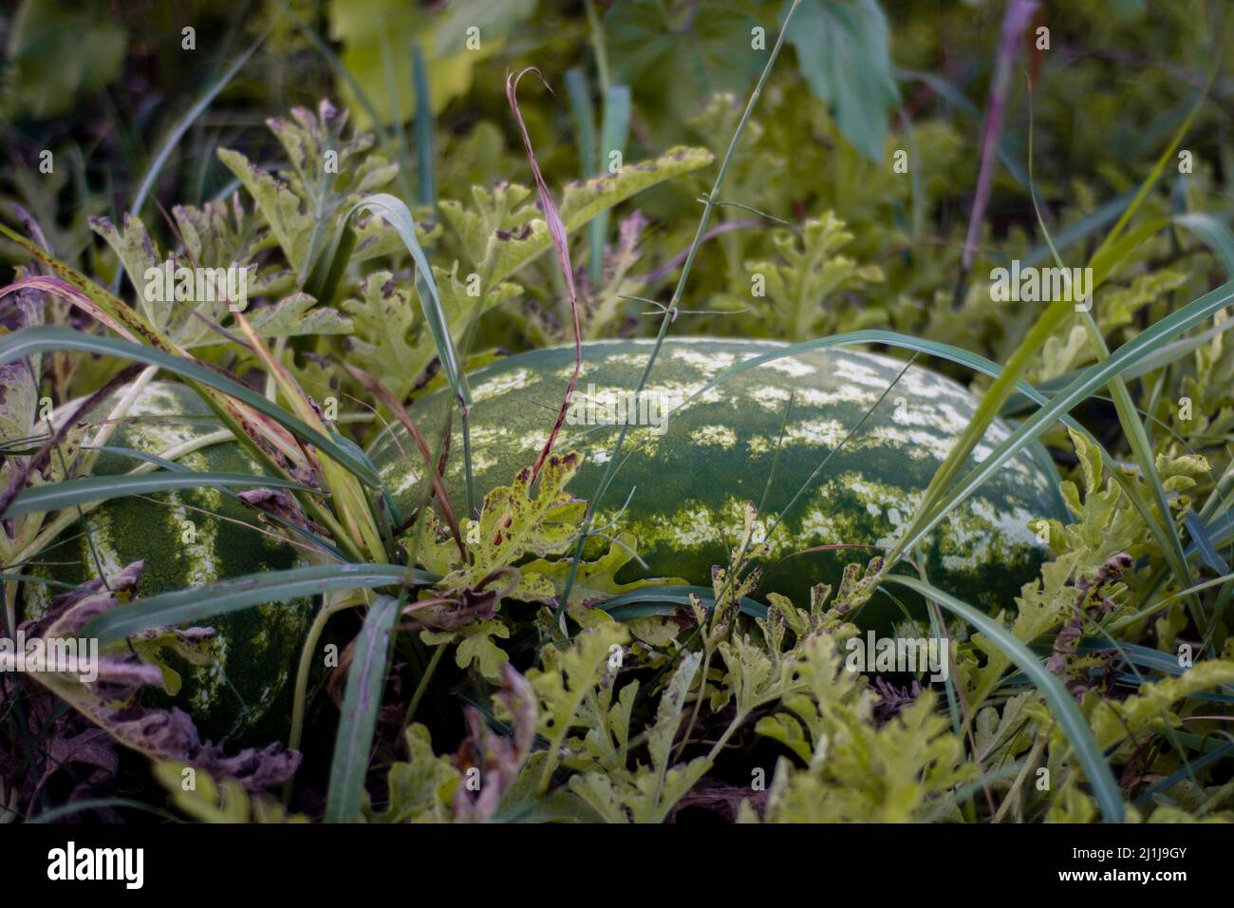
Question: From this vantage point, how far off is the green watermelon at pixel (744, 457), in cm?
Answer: Approx. 92 centimeters.

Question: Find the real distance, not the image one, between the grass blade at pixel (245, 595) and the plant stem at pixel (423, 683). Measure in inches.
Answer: Approx. 5 inches.

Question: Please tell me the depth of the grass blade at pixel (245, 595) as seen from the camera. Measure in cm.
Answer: Approx. 71 centimeters.

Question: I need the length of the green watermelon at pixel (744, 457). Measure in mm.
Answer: Approx. 431 millimeters.

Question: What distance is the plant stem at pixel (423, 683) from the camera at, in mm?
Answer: Approx. 792 millimeters.

